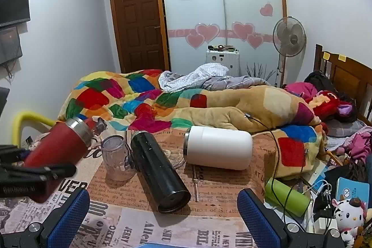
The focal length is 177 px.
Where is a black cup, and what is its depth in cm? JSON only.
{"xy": [158, 172], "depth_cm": 31.0}
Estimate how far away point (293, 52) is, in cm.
120.2
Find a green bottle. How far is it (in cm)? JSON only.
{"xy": [287, 198], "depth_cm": 39.3}
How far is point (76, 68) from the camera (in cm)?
182.4
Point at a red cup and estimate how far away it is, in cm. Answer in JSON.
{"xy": [59, 146], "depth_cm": 19.3}
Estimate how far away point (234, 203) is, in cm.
29.7
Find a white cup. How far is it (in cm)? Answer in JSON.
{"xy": [218, 149], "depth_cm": 32.6}
